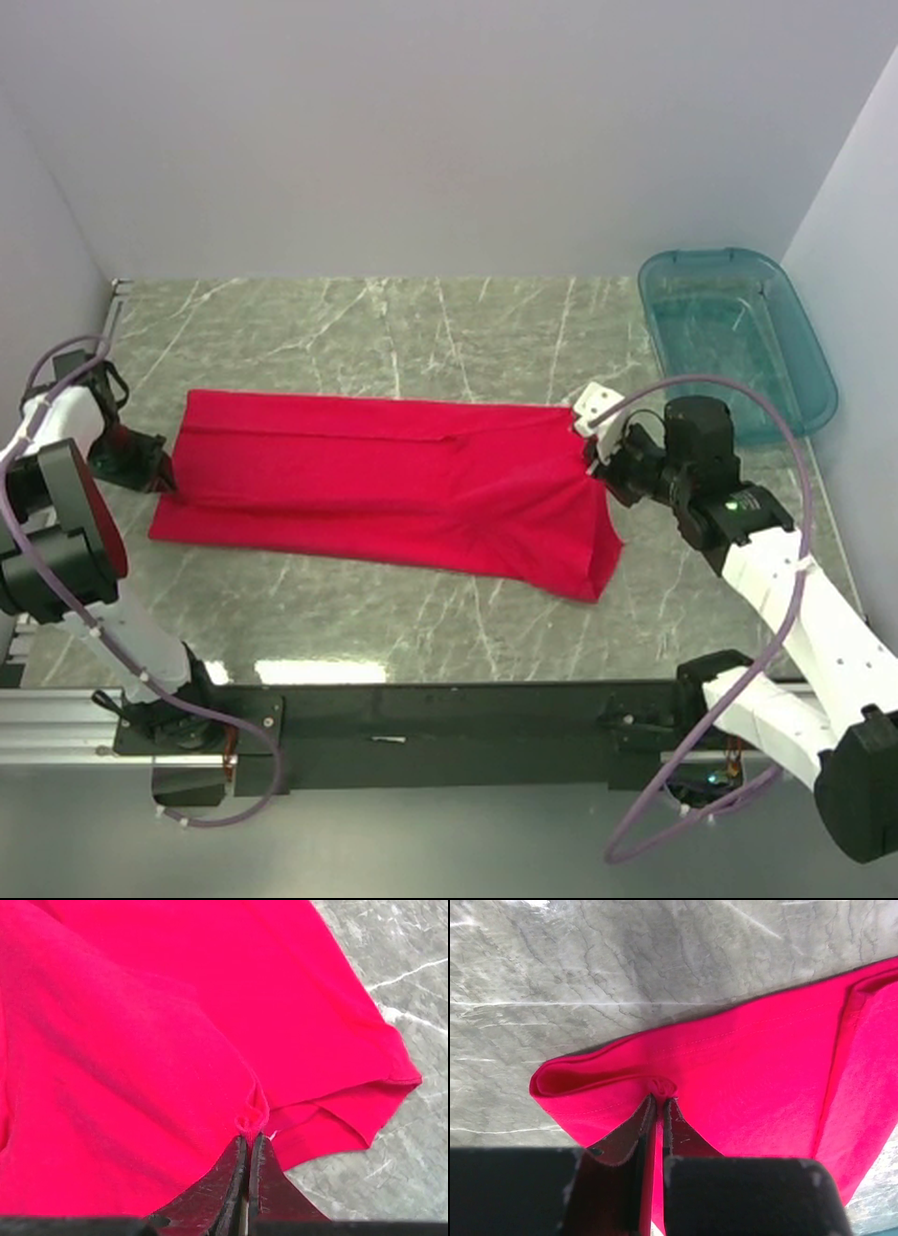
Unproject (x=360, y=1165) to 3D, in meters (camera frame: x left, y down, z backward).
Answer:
(-0.108, 0.077, -0.314)

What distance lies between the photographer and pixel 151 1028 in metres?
0.24

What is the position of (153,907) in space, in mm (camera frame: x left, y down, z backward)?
(50, -114, -307)

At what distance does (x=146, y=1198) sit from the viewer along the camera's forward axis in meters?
0.25

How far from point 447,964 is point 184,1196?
368mm

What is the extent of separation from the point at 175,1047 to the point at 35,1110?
9.3 cm

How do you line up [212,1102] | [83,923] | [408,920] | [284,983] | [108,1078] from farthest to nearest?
[408,920] > [284,983] > [83,923] > [108,1078] > [212,1102]

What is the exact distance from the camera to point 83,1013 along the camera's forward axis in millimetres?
241

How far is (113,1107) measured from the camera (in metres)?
0.24

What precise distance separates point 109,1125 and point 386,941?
27.6 cm

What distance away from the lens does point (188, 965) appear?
1.002 feet

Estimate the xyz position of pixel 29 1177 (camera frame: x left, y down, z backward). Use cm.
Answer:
(11.4, 6.4, -24.9)

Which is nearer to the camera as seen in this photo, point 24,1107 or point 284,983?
point 24,1107

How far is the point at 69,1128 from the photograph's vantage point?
0.25 metres

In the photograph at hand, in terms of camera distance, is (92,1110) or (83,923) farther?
(83,923)

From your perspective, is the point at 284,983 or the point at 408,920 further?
the point at 408,920

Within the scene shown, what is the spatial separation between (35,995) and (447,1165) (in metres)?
0.33

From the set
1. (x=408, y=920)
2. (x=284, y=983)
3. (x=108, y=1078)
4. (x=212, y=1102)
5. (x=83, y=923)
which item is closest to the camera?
(x=212, y=1102)

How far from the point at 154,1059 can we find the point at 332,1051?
0.469ft

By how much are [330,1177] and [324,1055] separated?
95 mm

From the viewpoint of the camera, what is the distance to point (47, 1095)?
253 mm

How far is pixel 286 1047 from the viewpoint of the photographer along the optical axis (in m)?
0.31

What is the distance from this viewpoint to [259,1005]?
31.0 cm
